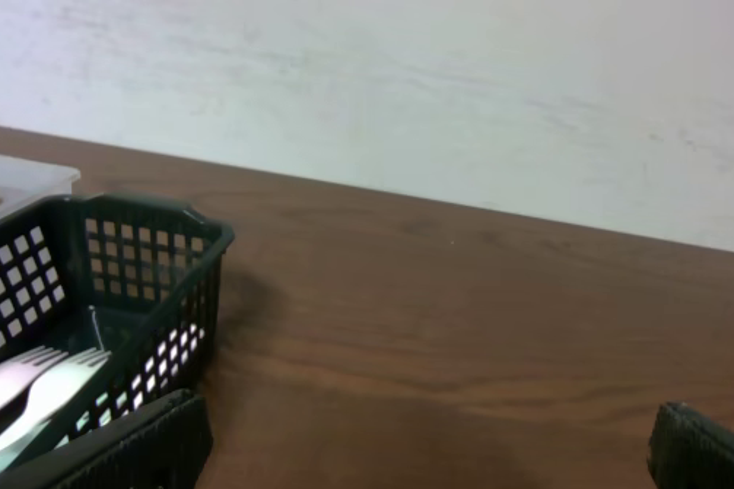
1. How far is the white basket at 8,181 from my fingertips? Report lengths in mm. Leave out the unit.
385
2. Need the left-right offset of the fork at 10,377 wrt the fingertips. Report lengths in mm. Leave out the unit. Count left as positive.
239
